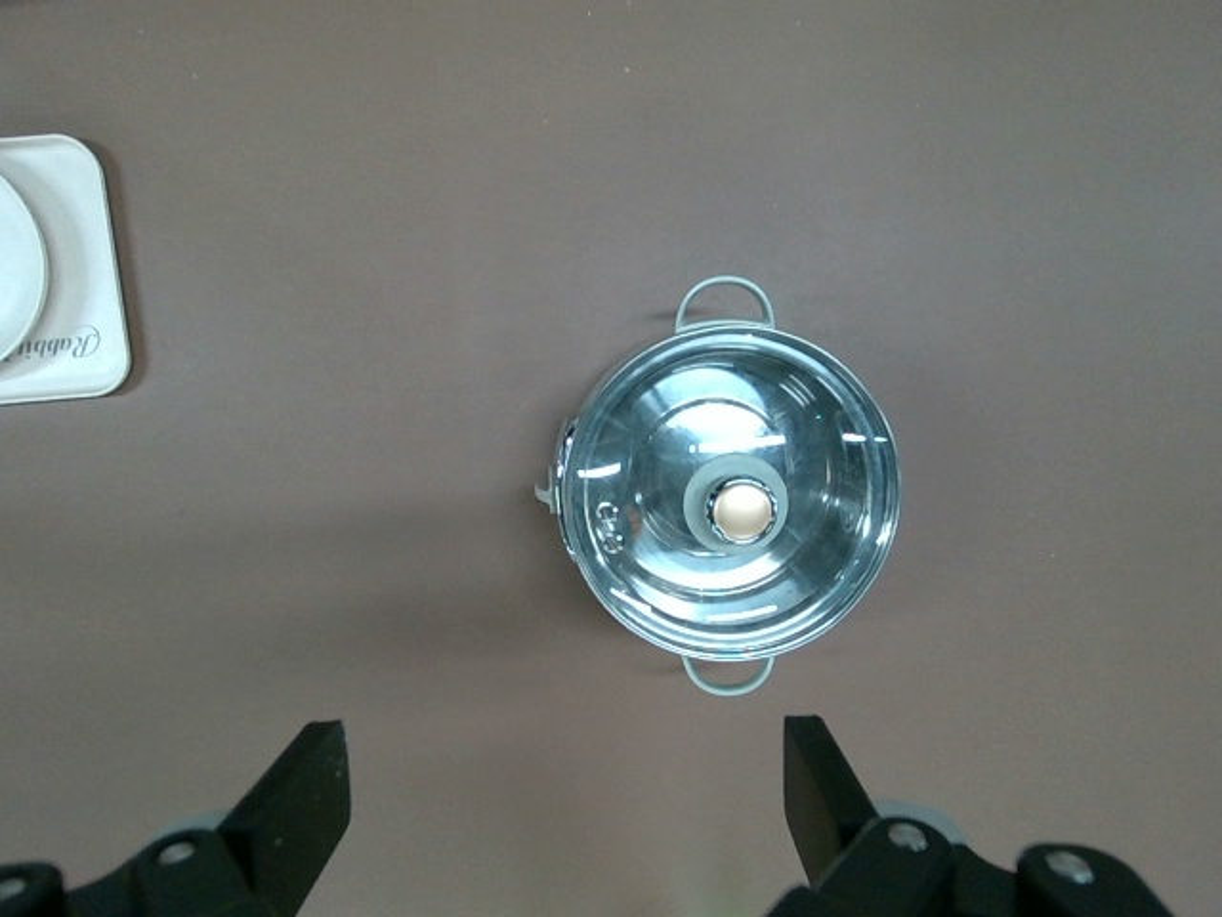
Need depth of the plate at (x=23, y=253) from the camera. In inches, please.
Approximately 24.6 in.

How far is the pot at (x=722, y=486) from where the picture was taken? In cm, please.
That's 48.5 cm.

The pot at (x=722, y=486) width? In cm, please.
Best guess: 24.2 cm.

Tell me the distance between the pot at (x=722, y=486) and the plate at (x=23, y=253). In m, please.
It's about 0.623 m.

